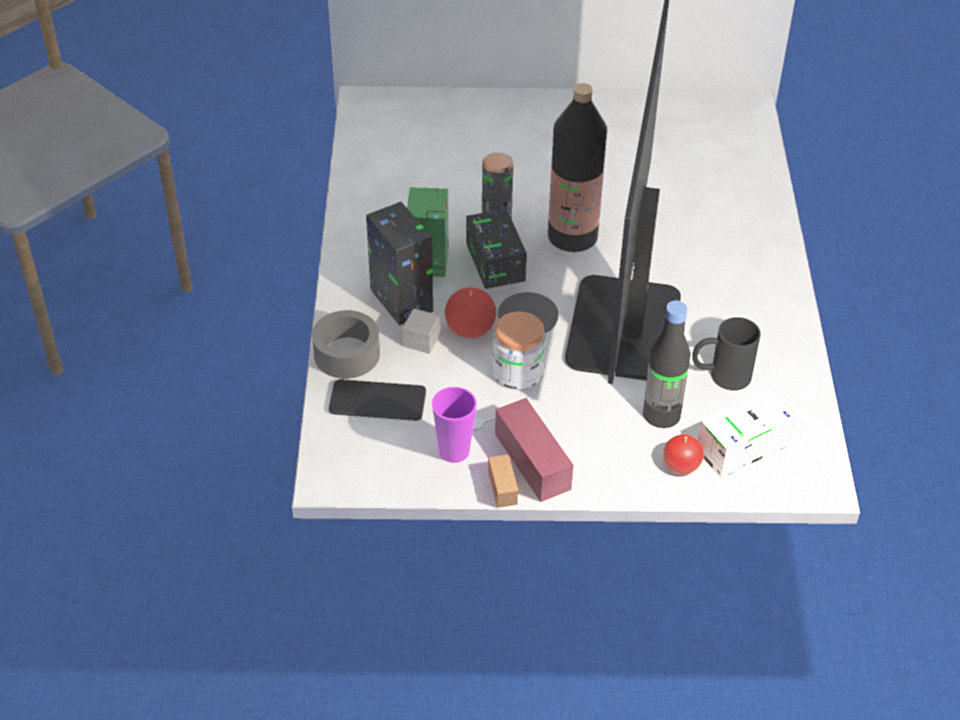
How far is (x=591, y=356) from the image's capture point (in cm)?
245.3

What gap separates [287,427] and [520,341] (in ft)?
3.902

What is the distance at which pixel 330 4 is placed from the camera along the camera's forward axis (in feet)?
9.250

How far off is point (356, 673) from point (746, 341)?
107.9 centimetres

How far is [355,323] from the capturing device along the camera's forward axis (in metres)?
2.464

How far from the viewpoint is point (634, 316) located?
2447 millimetres

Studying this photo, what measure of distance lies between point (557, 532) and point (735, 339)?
0.925m

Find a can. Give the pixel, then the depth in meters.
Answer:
[497,182], 2.592 meters

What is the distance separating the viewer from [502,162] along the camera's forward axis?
258.9 cm

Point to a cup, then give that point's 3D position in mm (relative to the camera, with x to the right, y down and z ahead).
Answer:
[454, 422], at (-37, 91, 2230)

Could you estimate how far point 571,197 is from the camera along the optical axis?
8.358ft

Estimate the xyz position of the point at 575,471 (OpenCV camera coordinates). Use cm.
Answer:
(14.3, 16.7, 230.3)

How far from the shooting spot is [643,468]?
2.309 m

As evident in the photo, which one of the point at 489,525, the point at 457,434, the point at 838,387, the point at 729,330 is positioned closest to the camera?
the point at 457,434

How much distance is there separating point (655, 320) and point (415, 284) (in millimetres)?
396

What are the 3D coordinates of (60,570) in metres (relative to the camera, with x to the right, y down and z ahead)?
(-0.857, 0.430, 3.147)

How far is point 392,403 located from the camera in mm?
2383

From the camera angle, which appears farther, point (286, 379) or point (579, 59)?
point (286, 379)

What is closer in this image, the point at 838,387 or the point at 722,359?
the point at 722,359
